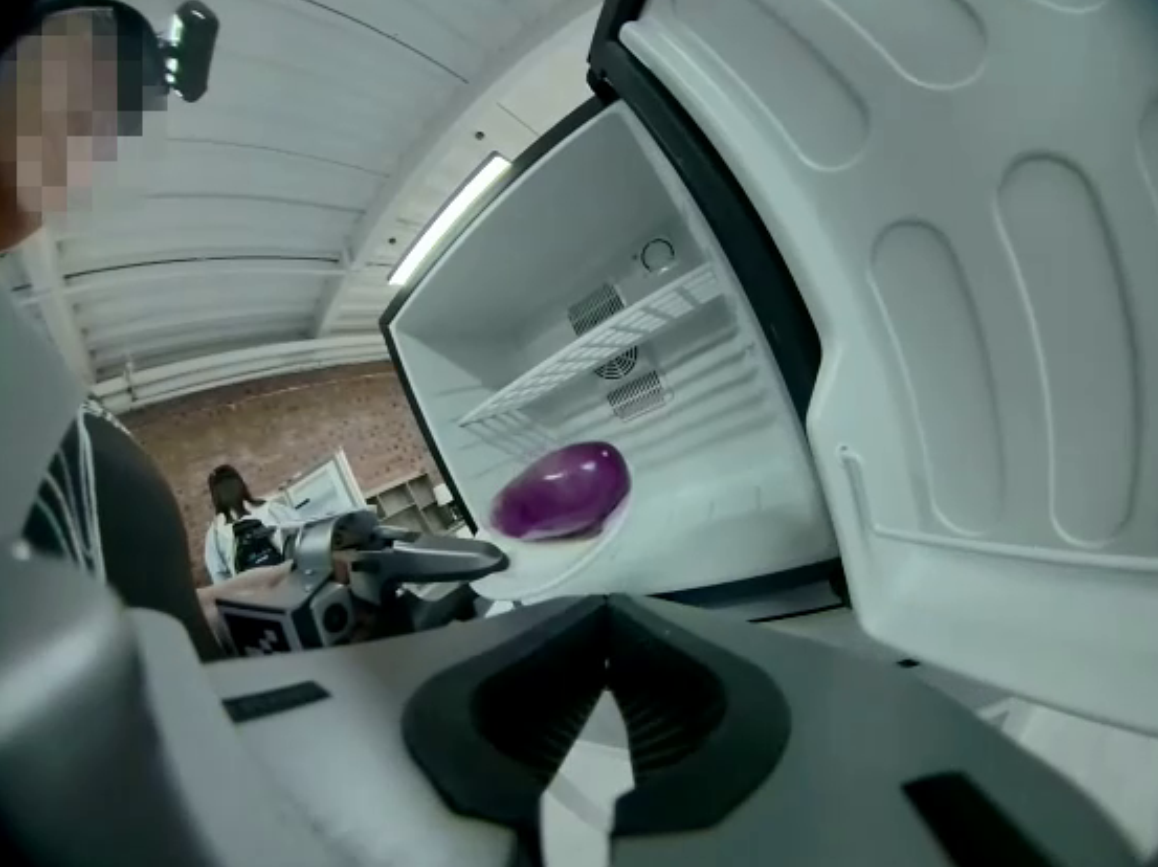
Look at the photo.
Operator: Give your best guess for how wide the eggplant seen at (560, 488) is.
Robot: About 5.5 cm
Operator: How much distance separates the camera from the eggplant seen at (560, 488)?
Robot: About 18.1 cm
